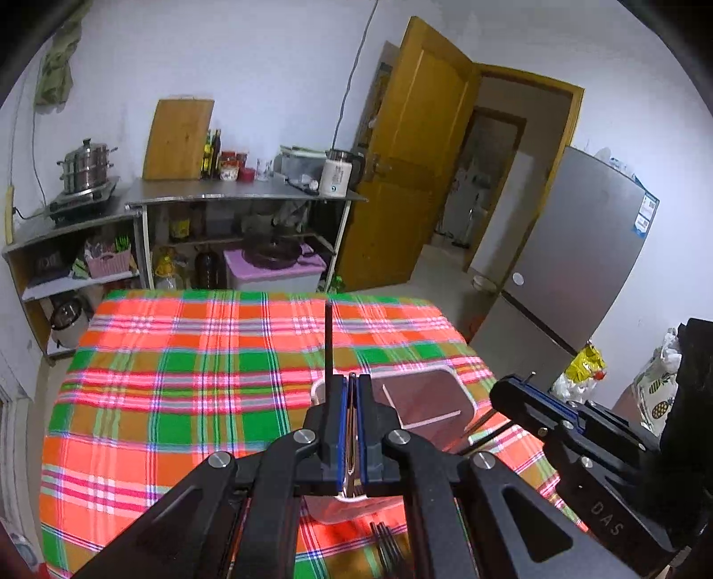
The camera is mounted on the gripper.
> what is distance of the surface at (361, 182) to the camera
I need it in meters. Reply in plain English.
The depth is 1.44 m.
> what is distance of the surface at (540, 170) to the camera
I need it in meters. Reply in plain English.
The depth is 2.05 m.
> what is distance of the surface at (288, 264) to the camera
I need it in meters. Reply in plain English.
The depth is 1.40 m.
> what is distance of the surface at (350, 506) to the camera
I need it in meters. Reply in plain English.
The depth is 0.20 m.
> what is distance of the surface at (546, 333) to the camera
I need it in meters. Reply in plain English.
The depth is 0.99 m.
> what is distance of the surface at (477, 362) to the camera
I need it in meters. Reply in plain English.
The depth is 0.50 m.
